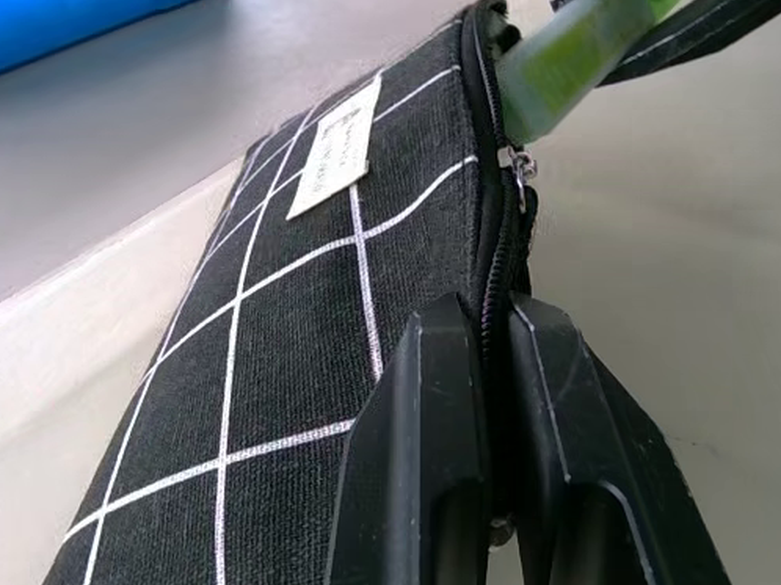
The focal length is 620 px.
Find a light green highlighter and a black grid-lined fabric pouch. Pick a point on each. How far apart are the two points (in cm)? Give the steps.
Light green highlighter: at (559, 65), depth ≈ 18.3 cm
Black grid-lined fabric pouch: at (199, 529), depth ≈ 11.4 cm
Gap in the image plane ≈ 13.7 cm
Depth gap = 18.3 - 11.4 = 6.9 cm
Distance = √(gap in the image plane² + depth gap²) = √(13.7² + 6.9²) = 15.3 cm
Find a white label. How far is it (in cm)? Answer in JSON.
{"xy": [339, 156], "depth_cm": 17.1}
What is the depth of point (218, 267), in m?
0.188
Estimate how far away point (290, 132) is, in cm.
22.9
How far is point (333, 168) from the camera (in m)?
0.170
